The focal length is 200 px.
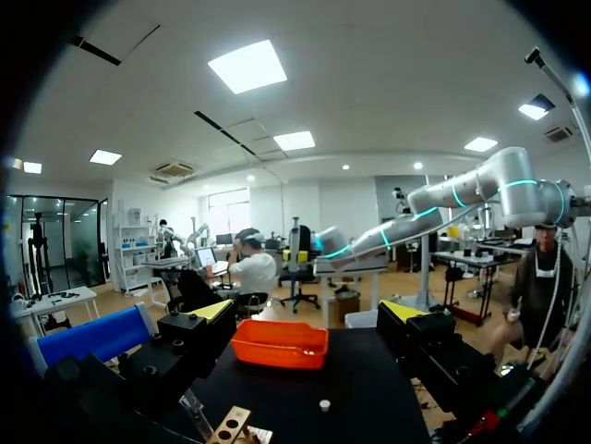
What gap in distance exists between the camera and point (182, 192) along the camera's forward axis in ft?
16.439

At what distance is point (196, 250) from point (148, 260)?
9.259 ft

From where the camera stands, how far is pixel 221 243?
221.68 inches

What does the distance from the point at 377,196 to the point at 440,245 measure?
88.63 inches

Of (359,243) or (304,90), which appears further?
(304,90)

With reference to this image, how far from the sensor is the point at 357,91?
172.8 cm

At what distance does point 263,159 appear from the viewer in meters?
3.803

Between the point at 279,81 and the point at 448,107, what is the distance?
2.181m

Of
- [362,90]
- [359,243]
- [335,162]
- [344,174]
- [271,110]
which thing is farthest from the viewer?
[344,174]

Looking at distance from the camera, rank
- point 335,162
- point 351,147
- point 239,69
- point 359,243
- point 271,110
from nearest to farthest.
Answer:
point 359,243, point 239,69, point 271,110, point 351,147, point 335,162

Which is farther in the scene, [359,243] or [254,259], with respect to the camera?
[254,259]

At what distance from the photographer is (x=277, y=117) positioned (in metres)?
2.260

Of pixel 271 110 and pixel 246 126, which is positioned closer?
pixel 271 110

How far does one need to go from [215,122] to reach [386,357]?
2828 mm

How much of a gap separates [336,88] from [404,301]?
2677 mm

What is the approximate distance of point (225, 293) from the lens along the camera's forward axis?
74.96 inches

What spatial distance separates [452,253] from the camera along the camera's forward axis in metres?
2.065

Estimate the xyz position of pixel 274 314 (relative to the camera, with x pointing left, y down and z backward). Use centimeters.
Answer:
(42.3, 115.9, -257.1)

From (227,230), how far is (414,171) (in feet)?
18.559

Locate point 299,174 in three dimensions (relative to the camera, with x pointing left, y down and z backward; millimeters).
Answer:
(129, -1428, -4772)

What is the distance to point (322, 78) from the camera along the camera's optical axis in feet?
4.993

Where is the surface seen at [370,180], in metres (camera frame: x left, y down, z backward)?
(-1.850, -1.421, -5.174)

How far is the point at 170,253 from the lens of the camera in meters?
3.038
